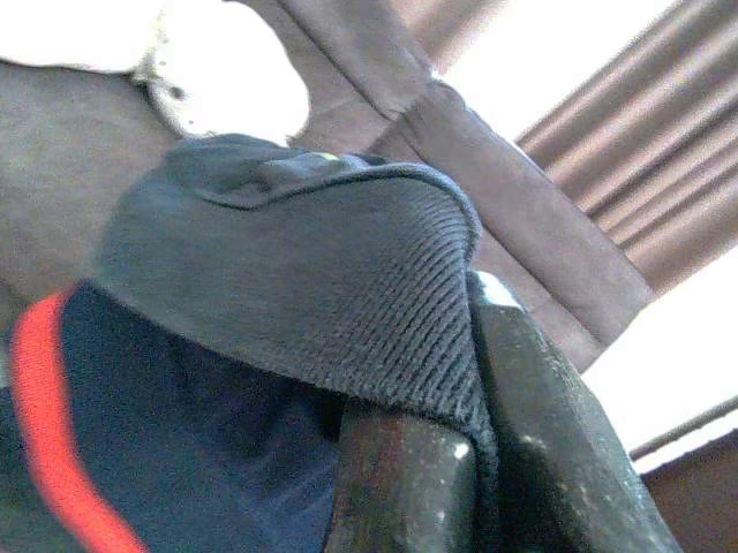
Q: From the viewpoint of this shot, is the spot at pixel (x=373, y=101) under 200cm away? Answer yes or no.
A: Yes
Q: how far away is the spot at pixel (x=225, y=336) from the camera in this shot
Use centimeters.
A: 6.9cm
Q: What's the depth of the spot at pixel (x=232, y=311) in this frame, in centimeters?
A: 7.3cm
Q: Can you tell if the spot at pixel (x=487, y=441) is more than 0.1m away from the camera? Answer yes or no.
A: No
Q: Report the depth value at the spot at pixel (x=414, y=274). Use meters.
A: 0.066m
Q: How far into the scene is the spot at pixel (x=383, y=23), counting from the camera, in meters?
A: 0.987m
